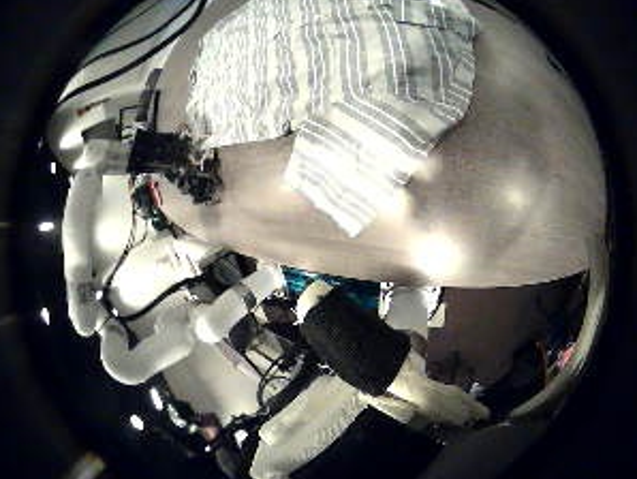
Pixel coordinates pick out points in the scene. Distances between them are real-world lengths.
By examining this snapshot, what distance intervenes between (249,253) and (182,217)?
611mm

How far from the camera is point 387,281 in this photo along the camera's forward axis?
0.862 ft

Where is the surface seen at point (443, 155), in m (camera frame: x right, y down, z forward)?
(0.154, -0.103, 0.151)

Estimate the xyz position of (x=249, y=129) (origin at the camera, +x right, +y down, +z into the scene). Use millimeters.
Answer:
(-133, -209, 253)

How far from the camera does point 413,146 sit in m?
0.161

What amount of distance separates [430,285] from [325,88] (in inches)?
13.33

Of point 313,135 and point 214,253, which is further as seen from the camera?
point 214,253

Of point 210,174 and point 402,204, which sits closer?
point 402,204

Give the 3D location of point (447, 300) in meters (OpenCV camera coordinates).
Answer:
(0.939, 0.449, 0.927)

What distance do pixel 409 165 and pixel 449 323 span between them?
57.81 inches

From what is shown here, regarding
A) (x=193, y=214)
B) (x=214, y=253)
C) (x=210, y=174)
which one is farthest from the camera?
(x=214, y=253)

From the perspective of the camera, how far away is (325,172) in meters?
0.235

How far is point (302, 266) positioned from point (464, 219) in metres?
0.311

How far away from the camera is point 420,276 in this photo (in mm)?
230

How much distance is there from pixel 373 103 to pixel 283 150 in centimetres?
16.8

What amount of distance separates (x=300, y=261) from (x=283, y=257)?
0.050 metres

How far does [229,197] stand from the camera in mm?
394

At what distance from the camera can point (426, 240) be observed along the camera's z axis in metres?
0.205

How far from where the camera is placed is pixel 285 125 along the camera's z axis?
223mm

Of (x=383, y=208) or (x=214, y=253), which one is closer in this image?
(x=383, y=208)

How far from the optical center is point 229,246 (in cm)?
50.3

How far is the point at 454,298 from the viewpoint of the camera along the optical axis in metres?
0.896

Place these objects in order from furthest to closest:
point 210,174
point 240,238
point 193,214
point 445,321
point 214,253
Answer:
point 214,253, point 445,321, point 193,214, point 240,238, point 210,174
